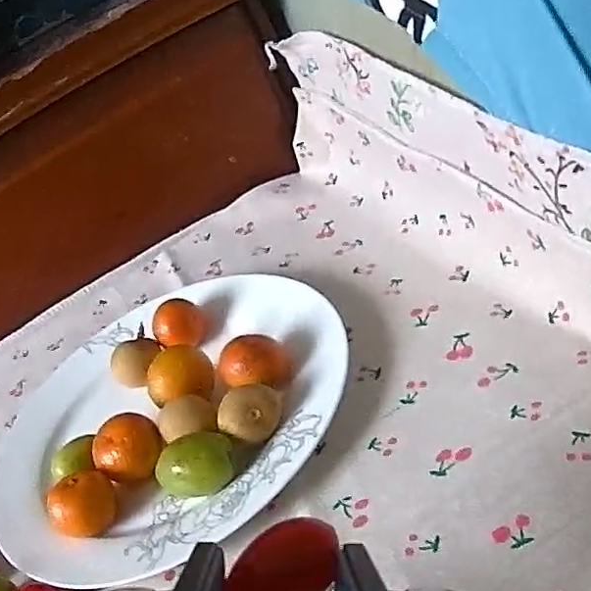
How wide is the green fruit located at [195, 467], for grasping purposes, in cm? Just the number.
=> 3.4
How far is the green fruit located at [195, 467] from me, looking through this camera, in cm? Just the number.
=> 30.1
